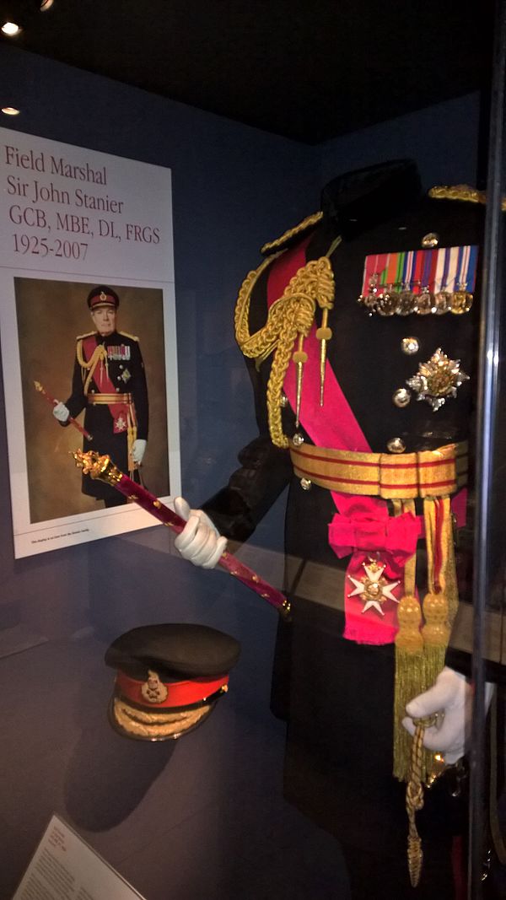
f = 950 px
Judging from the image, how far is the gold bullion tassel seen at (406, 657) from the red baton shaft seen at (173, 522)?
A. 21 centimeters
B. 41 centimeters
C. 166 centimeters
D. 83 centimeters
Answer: B
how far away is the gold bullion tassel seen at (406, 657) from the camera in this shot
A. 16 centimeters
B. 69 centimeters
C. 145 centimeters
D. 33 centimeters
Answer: C
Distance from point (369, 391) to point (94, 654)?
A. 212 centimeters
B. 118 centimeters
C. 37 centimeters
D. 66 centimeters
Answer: D
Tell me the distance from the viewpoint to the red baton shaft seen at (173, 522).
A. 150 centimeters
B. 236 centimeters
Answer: A
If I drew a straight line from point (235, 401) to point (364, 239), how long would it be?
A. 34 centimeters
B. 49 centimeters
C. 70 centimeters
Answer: A
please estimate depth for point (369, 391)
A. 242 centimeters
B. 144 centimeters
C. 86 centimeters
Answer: B
